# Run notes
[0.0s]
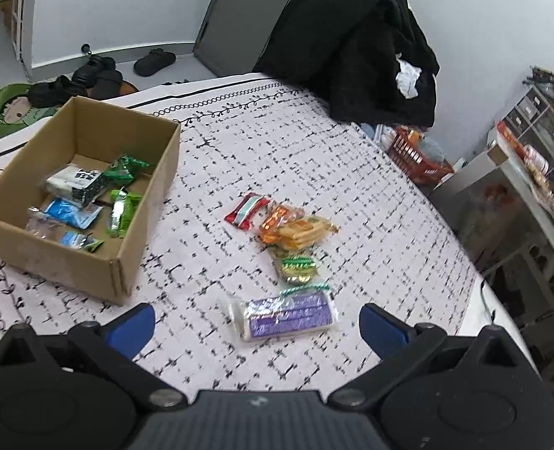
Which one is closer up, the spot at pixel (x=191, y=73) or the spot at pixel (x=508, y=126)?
spot at pixel (x=508, y=126)

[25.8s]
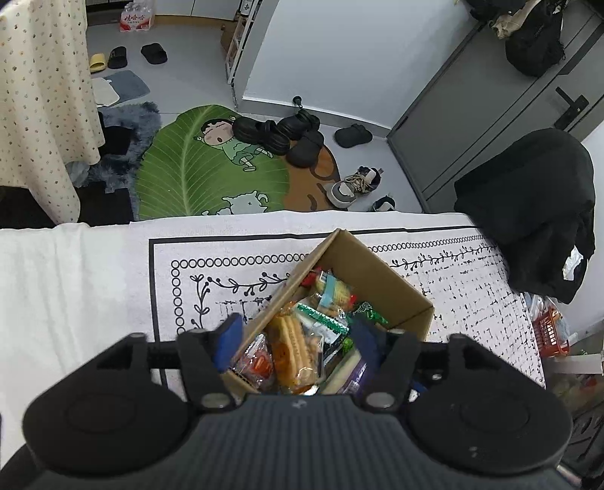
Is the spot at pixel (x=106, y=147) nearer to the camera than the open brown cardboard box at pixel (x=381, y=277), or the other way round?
open brown cardboard box at pixel (x=381, y=277)

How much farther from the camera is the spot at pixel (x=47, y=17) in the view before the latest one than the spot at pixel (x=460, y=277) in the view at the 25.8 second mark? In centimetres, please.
28.3

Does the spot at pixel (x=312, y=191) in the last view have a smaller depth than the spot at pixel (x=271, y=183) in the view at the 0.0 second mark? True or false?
False

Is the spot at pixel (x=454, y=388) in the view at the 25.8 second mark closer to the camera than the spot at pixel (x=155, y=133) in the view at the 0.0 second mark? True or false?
True

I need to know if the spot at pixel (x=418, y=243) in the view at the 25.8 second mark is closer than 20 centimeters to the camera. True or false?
False

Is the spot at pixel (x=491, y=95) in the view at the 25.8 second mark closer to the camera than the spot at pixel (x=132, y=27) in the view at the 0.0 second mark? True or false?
True

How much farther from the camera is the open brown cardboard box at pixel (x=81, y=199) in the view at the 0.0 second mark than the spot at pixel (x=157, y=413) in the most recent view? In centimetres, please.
24.3

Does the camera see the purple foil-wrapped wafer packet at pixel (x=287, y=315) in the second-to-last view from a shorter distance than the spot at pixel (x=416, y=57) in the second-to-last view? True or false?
True

